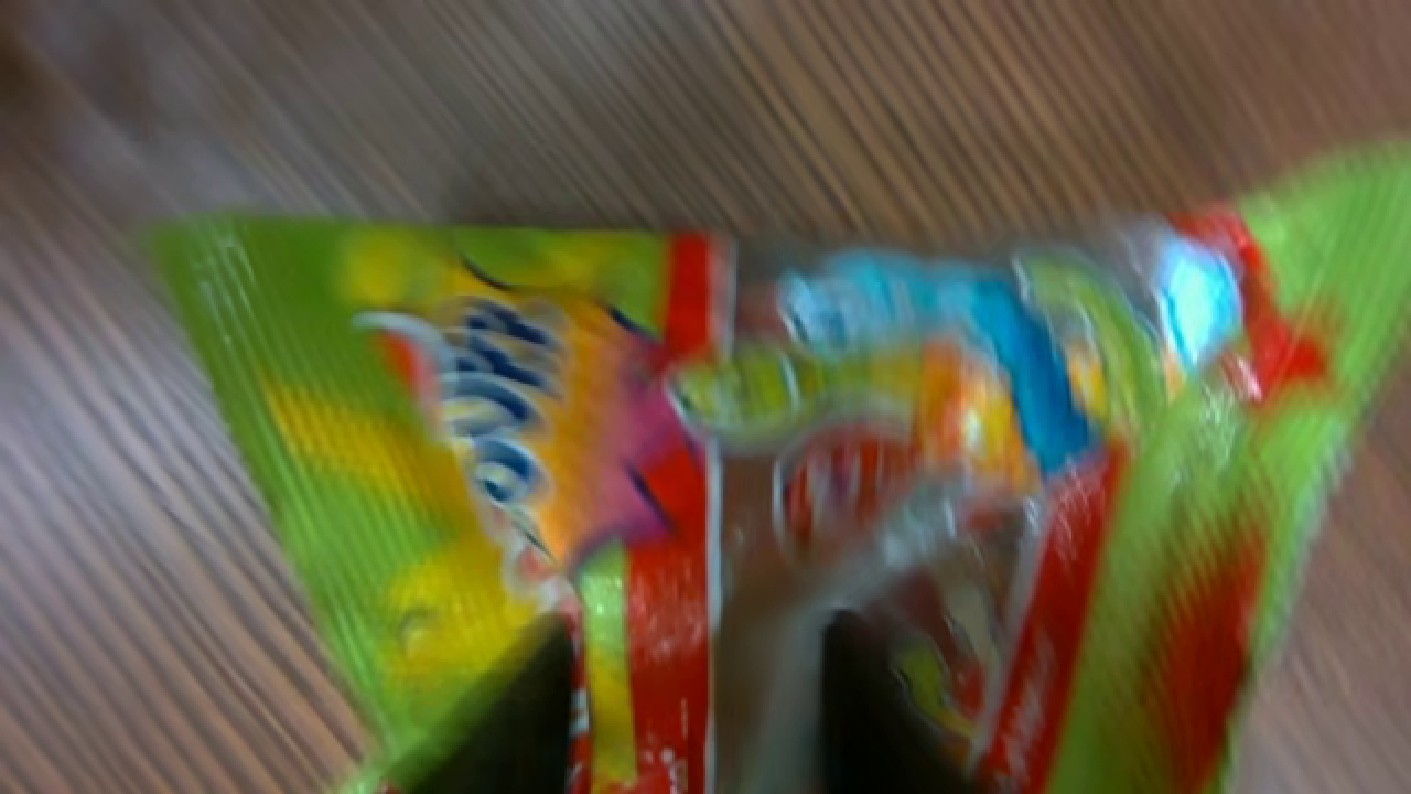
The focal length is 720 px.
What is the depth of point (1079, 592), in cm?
12.2
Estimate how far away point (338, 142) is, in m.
0.131
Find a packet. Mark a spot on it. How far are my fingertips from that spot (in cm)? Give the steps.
Where the fingertips would meet: pixel (699, 652), depth: about 9.5 cm
Packet: pixel (1030, 428), depth: about 11.7 cm
Forward = object depth - fingertip depth = 11.7 - 9.5 = 2.2 cm
Right of the fingertips: about 5.4 cm
Down from the fingertips: about -2.9 cm
Total distance = sqrt(forward^2 + right^2 + down^2) = sqrt(2.2^2 + 5.4^2 + (-2.9)^2) = 6.5 cm
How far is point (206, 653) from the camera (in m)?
0.152
